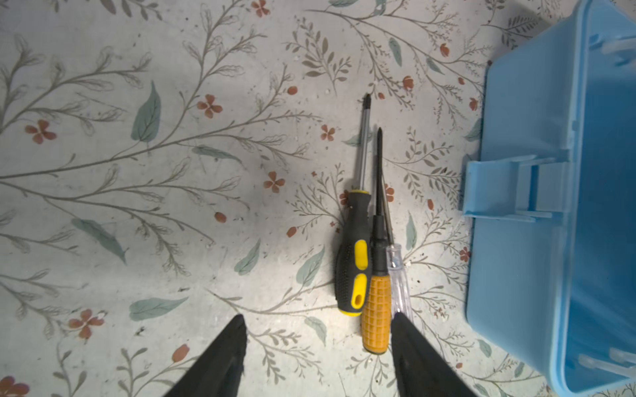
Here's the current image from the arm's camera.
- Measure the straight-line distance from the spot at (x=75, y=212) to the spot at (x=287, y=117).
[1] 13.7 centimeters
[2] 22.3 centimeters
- 1
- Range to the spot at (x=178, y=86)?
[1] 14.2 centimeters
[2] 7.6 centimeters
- 1
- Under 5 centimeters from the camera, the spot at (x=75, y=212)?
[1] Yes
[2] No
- 2
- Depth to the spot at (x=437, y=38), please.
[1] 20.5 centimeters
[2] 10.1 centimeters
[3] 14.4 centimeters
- 1
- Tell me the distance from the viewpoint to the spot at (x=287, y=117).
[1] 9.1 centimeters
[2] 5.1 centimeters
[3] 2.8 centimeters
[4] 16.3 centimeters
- 4
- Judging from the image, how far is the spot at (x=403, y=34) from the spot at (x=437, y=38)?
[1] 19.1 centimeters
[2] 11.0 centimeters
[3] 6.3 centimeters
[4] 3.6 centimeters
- 4
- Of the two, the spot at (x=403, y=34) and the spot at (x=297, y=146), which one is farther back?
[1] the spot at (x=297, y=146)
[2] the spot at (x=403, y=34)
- 2
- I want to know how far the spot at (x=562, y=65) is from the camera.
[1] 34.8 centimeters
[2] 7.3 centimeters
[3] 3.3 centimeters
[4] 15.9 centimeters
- 4
